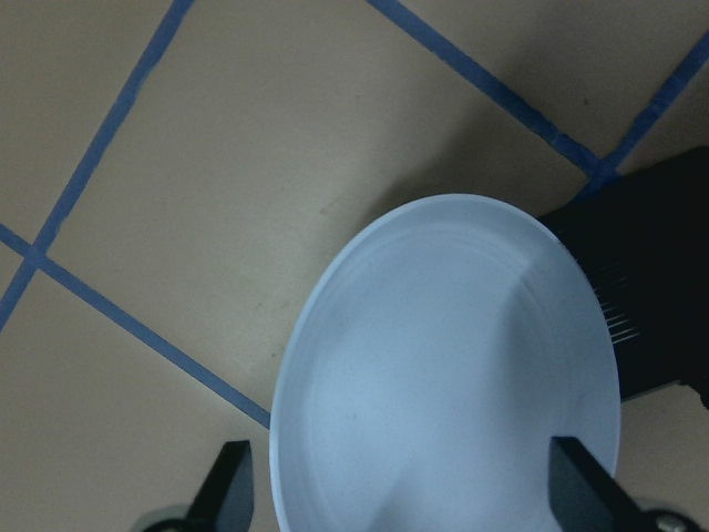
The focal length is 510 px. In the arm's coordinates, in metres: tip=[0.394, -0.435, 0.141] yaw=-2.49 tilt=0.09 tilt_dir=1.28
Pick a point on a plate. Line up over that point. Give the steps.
Plate: at (449, 348)
Spot straight below the gripper: (397, 340)
Offset right in the picture ≈ 0.028 m
Offset up in the picture ≈ -0.006 m
Picture right, in the arm's axes = (cos(yaw), sin(yaw)) = (cos(-2.49), sin(-2.49)) = (-0.795, -0.606)
Picture up, in the arm's axes = (-sin(yaw), cos(yaw)) = (0.606, -0.795)
Move = offset right × picture right + offset up × picture up = 0.028 × (-0.795, -0.606) + (-0.006) × (0.606, -0.795) = (-0.026, -0.012) m
Goal = tip + move = (0.394, -0.435) + (-0.026, -0.012) = (0.368, -0.447) m
Length of the move = √((-0.026)² + (-0.012)²) = 0.029 m
Already lined up (within 0.02 m)? 0.029 ≥ 0.02, so no
